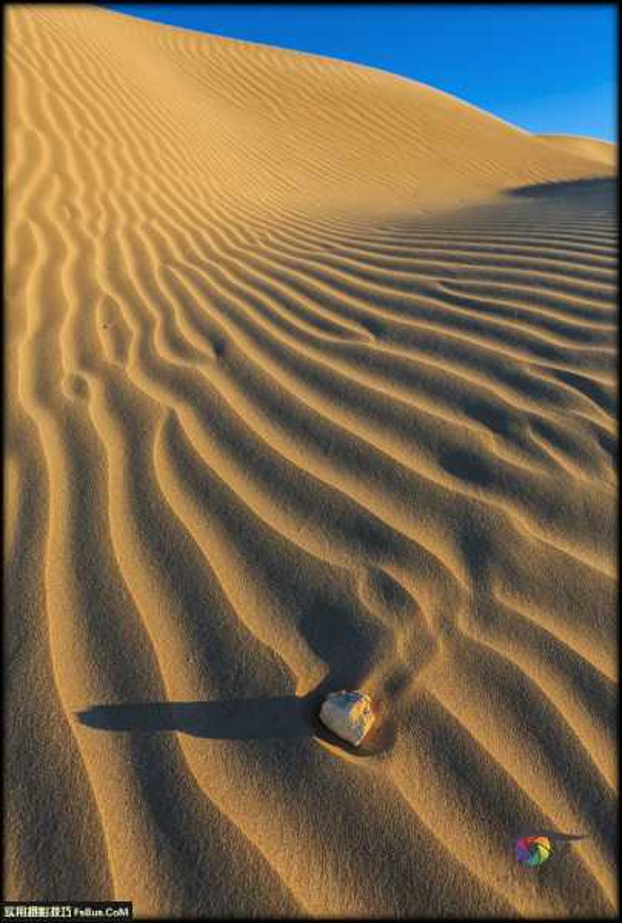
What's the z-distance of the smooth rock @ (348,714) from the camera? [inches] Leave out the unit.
30.7
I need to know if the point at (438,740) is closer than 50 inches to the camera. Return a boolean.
true
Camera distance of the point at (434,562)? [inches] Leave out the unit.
37.7
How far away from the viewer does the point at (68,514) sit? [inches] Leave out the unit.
42.3
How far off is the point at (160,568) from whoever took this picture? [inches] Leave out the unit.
38.8
